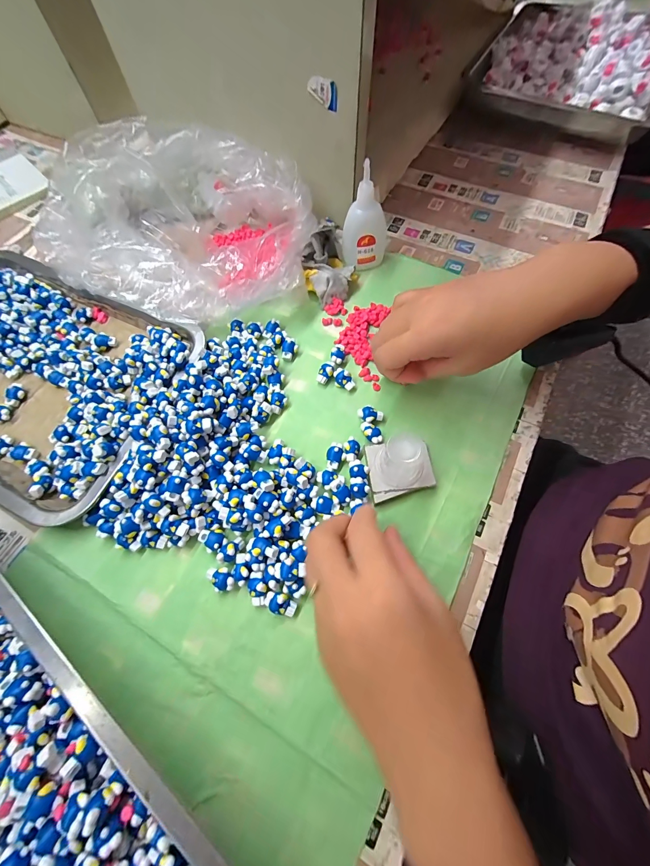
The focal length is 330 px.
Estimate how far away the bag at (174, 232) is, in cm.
33.4
